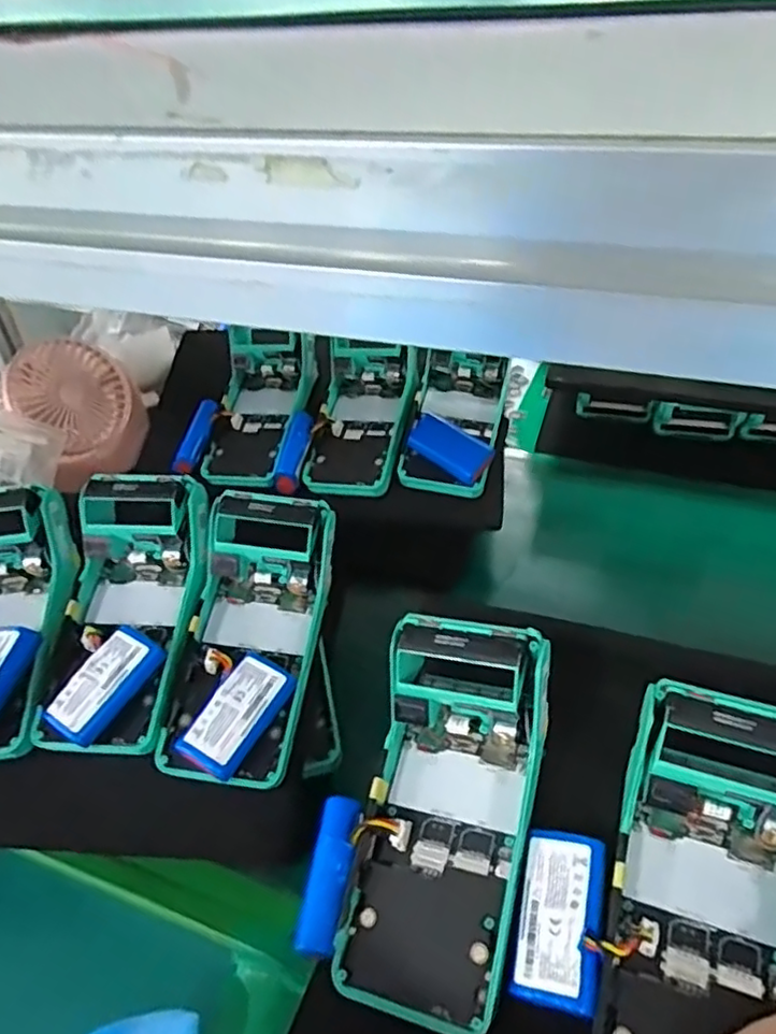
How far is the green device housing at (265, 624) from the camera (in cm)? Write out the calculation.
Opposite edges: (283, 496), (218, 783)
Real size ≈ 17.8 cm
Size in pixels = sqrt((283 - 218)^2 + (783 - 496)^2) = 294 px
Focal length ≈ 680 px
Distance = focal length * real size / size in pixels = 680 * 17.8 / 294 = 41.2 cm
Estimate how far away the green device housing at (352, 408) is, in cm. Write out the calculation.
Opposite edges: (376, 343), (344, 496)
Real size ≈ 14.0 cm
Size in pixels = sqrt((376 - 344)^2 + (496 - 343)^2) = 156 px
Distance = focal length * real size / size in pixels = 680 * 14.0 / 156 = 61.0 cm
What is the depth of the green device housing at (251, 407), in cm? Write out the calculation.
Opposite edges: (276, 330), (245, 488)
Real size ≈ 15.2 cm
Size in pixels = sqrt((276 - 245)^2 + (488 - 330)^2) = 161 px
Distance = focal length * real size / size in pixels = 680 * 15.2 / 161 = 64.2 cm
